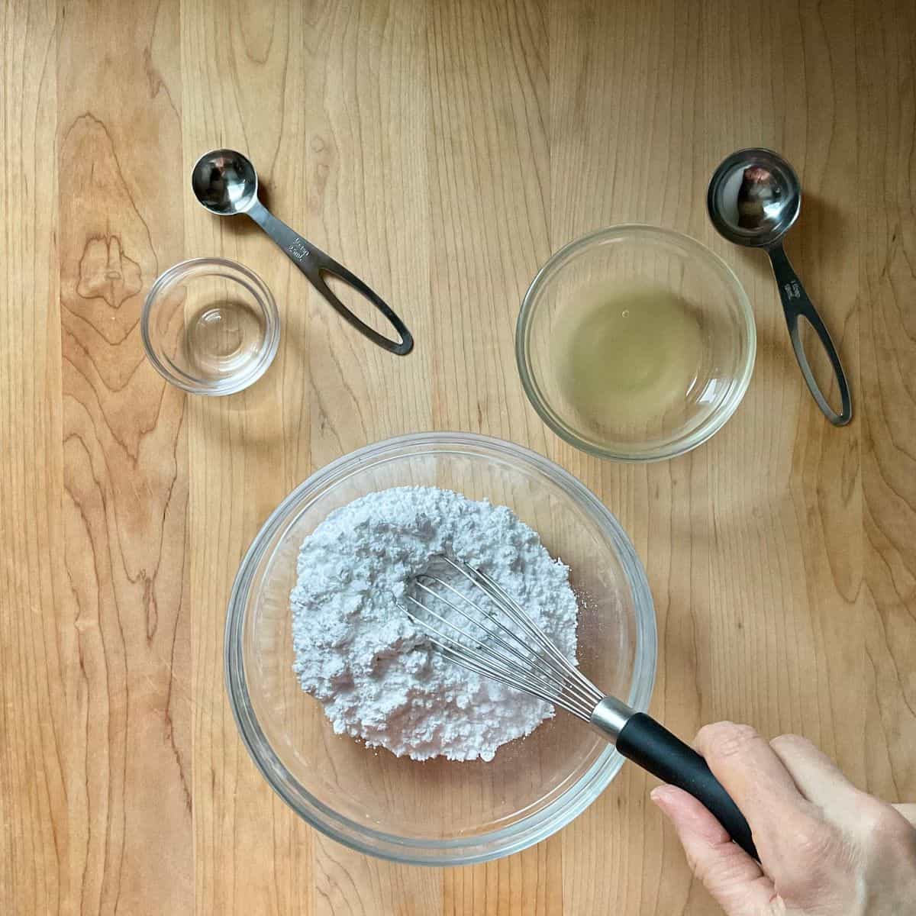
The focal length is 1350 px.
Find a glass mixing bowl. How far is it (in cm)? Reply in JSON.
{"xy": [438, 788], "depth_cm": 57.4}
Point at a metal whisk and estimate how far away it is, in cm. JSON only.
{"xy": [555, 681], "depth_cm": 54.5}
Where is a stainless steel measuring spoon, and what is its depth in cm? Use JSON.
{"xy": [761, 224], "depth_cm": 59.0}
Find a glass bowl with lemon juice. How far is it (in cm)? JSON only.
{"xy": [635, 343], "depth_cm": 60.0}
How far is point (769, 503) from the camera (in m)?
0.59
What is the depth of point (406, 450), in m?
0.58
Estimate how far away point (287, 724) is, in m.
0.58
